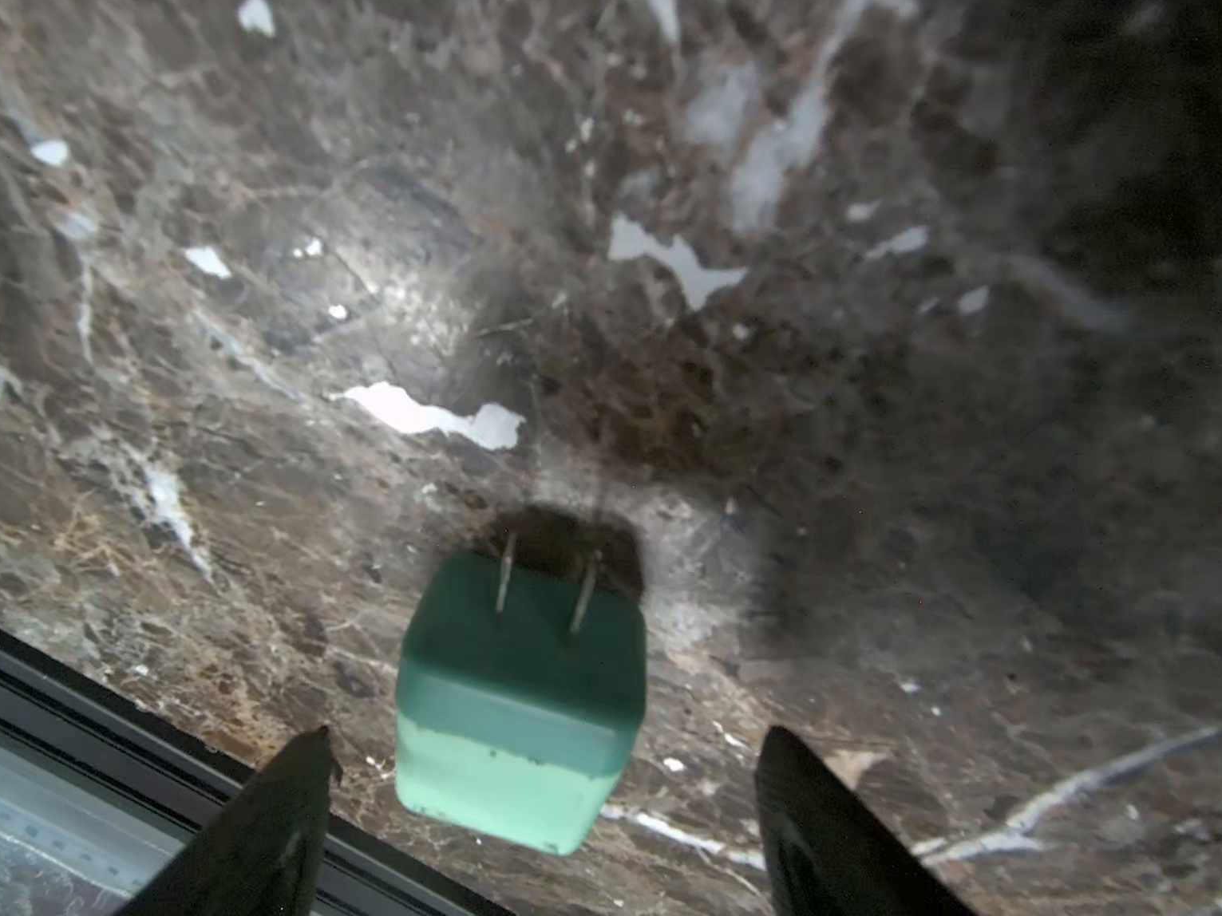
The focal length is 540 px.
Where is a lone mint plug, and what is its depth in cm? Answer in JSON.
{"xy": [521, 670], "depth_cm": 8.7}
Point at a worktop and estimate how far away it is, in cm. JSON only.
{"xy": [105, 289], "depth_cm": 9.2}
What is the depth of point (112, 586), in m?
0.133
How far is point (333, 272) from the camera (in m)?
0.083
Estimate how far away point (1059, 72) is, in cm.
5.8
